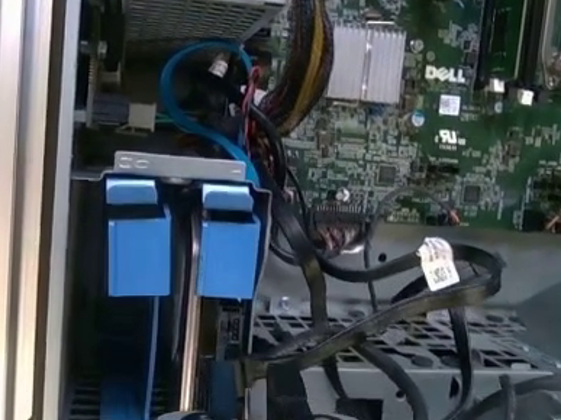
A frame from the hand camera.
For the disk, the width is 2.0 centimeters.
The actual length of the disk is close to 4.0 centimeters.
The disk appears at a camera distance of 19.6 centimeters.
